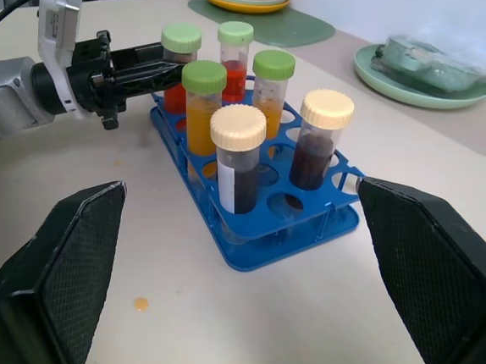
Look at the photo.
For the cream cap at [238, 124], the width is 3.2 centimetres.
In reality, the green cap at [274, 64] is 3.3 centimetres wide.
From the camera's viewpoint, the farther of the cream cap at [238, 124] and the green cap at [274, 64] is the green cap.
